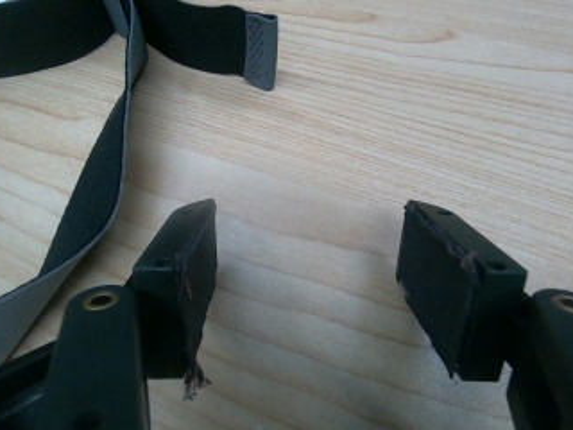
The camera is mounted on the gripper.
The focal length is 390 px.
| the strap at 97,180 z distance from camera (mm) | 114 |
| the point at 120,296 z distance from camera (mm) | 63 |
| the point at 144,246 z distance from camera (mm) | 112 |
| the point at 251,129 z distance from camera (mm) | 136 |
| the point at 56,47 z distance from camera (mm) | 144 |
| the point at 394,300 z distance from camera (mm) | 108 |
